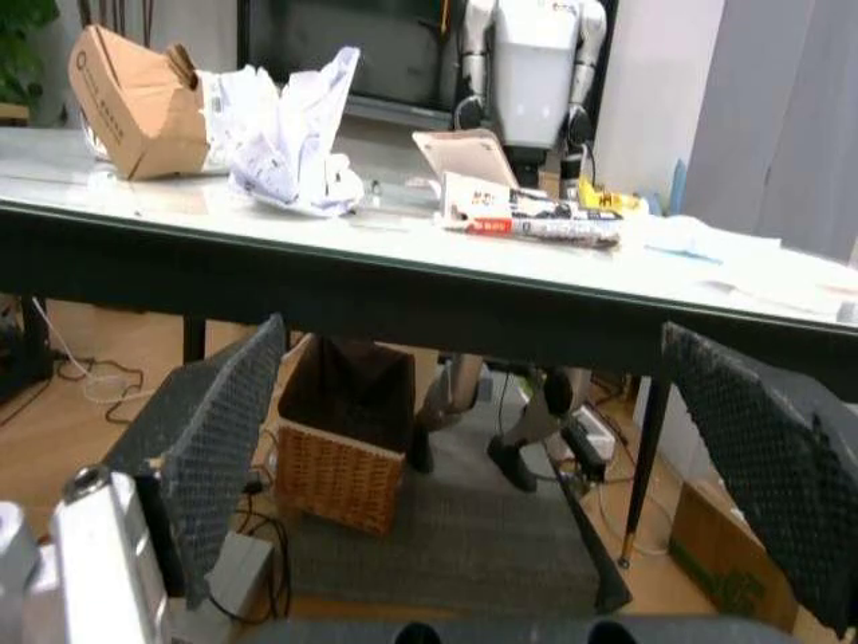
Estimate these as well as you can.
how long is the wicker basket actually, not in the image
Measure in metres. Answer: 0.288 meters
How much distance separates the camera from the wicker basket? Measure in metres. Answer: 1.047 meters
